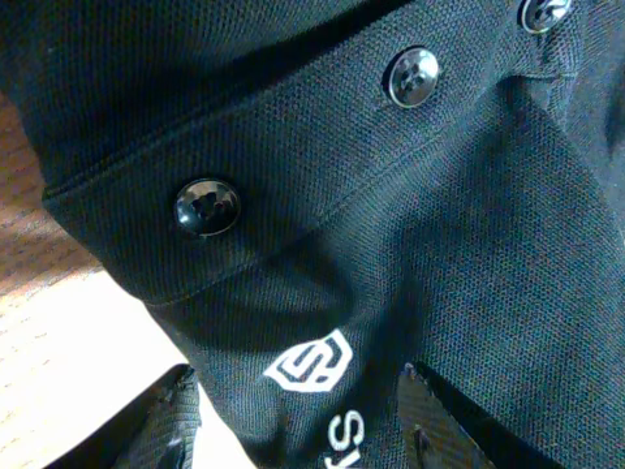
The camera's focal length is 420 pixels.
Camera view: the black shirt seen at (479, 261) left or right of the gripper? right
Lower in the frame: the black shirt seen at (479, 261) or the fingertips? the fingertips
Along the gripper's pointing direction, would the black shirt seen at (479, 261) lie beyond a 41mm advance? no
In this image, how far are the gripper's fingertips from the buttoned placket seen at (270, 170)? 4.9cm
